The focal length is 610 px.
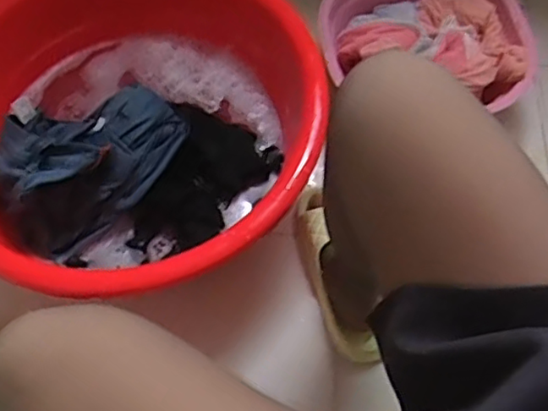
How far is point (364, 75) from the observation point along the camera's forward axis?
510 mm

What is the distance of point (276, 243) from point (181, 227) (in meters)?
0.152

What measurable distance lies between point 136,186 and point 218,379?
0.457 meters

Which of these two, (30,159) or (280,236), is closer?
(30,159)

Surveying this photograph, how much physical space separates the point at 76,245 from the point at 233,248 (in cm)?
29.2

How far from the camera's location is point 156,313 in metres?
0.846

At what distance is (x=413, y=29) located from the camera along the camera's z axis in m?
0.952

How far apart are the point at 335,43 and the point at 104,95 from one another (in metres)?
0.380

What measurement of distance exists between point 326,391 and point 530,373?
0.496m

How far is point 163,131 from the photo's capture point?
2.785ft

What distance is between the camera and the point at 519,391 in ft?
1.297

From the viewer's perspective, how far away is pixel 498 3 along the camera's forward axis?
3.343 ft

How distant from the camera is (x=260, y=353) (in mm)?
871

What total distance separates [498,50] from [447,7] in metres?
0.110

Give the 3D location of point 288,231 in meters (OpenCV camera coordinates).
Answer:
(0.023, 0.040, 0.949)

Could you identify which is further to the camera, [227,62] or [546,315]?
[227,62]

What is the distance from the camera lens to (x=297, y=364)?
87.1 cm

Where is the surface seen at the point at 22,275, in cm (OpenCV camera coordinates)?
(-29.2, 8.1, 69.9)

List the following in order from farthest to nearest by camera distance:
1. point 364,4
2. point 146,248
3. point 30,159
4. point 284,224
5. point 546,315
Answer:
point 364,4, point 284,224, point 146,248, point 30,159, point 546,315

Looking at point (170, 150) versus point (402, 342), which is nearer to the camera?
point (402, 342)

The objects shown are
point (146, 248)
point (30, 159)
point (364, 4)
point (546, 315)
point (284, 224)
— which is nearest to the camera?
point (546, 315)

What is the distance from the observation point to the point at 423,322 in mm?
470

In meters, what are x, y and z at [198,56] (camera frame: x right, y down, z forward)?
(-0.122, -0.241, 0.981)
